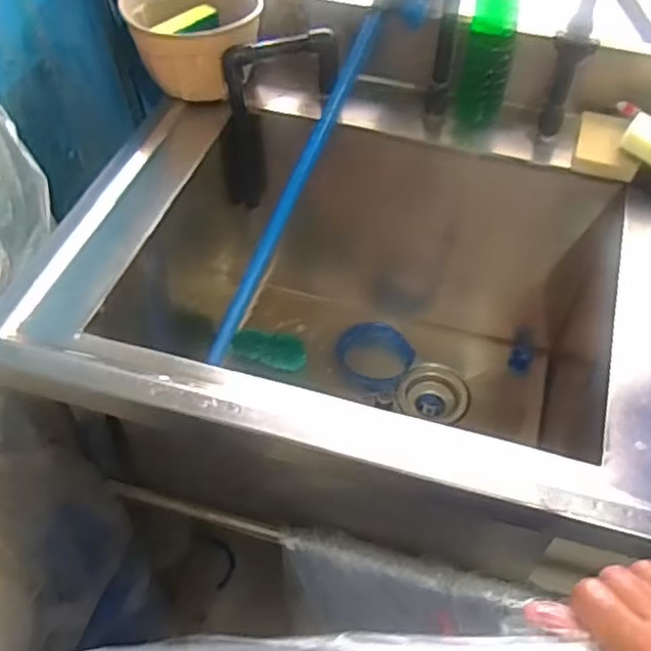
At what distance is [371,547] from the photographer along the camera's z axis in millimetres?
851

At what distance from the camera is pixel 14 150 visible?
2.634 ft

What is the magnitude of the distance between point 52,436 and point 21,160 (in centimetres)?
31.5

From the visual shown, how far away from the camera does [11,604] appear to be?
2.354 ft

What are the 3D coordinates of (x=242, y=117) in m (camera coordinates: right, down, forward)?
(-0.109, -0.276, 0.945)

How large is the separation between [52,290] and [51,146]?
35.7cm

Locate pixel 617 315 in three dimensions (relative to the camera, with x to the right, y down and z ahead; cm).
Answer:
(30.6, -0.9, 70.5)

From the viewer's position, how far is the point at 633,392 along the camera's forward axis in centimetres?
64.6

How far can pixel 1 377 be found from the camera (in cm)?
68.4

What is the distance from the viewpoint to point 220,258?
46.94 inches

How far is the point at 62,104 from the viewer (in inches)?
39.59

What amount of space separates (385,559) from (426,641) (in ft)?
1.600

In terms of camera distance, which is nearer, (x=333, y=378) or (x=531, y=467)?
(x=531, y=467)

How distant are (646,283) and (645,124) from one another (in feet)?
0.697

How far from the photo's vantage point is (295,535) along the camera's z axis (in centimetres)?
85.1

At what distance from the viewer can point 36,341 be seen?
0.684m

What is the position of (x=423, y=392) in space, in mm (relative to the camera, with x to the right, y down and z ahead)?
(157, 110, 1076)

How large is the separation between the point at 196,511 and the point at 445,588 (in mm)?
333

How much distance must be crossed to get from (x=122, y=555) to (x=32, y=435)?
213 millimetres
